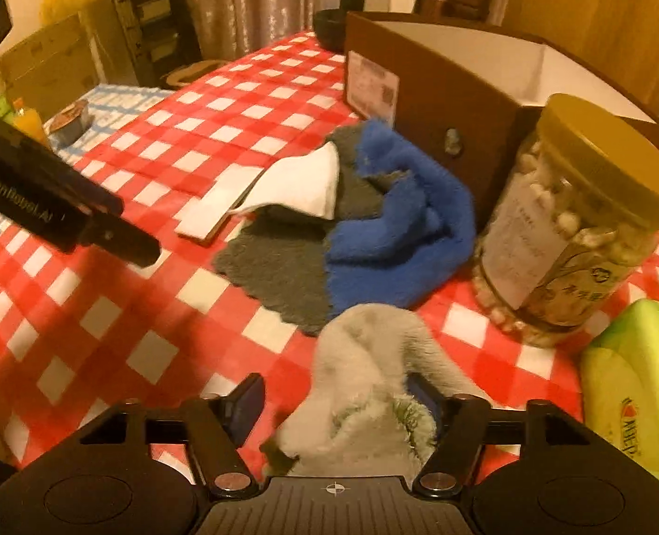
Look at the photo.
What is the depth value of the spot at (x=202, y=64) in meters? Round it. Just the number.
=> 1.76
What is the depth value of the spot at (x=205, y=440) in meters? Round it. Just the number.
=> 0.07
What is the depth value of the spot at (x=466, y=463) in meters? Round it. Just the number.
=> 0.06
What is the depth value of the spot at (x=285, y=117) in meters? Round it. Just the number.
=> 0.36
